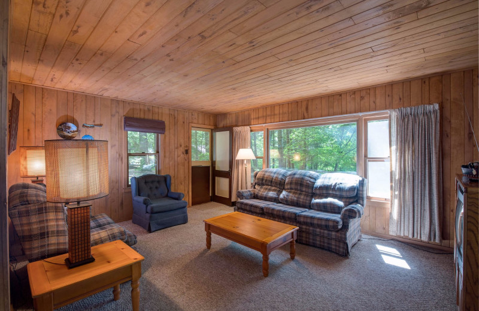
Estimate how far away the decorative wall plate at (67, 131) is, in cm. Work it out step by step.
Edge pixels: (56, 130), (78, 130)
Physical size: about 37.2 cm
Apparent size = 78 - 56 = 22 px
Focal length: about 220 px
Depth = focal length * physical size / apparent size = 220 * 37.2 / 22 = 372.0 cm
